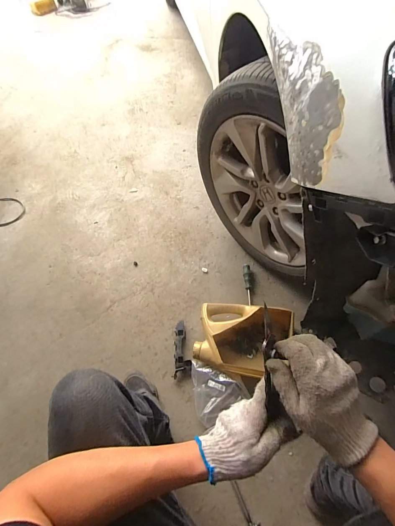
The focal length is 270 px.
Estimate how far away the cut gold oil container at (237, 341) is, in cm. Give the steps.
Opposite edges: (202, 326), (294, 326)
Real size ~ 28.9 cm
Apparent size = 294 - 202 = 92 px
Depth = focal length * real size / apparent size = 270 * 28.9 / 92 = 84.8 cm
